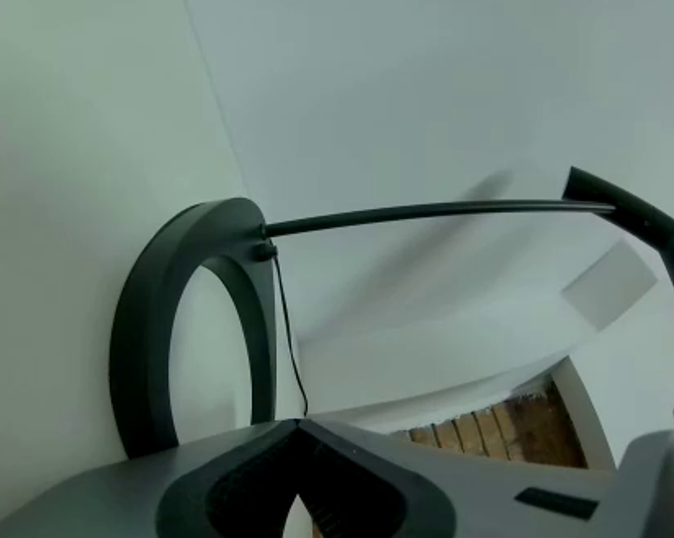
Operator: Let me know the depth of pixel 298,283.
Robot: 35.8 cm
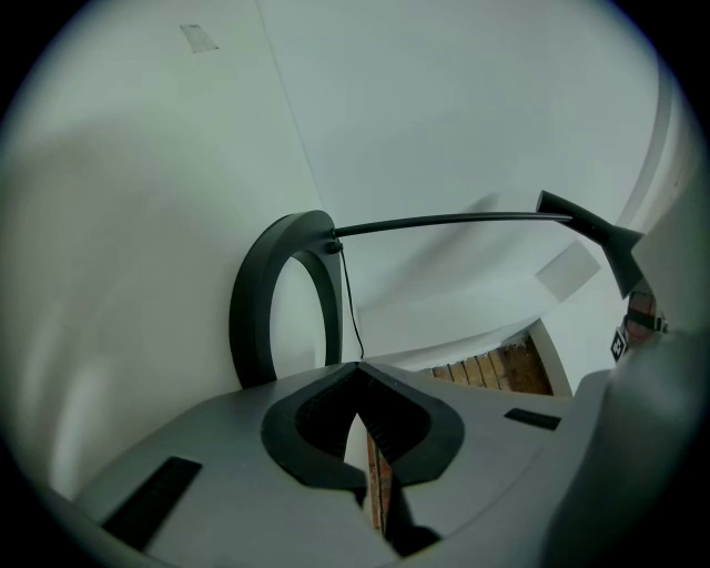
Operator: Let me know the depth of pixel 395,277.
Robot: 38.9 cm
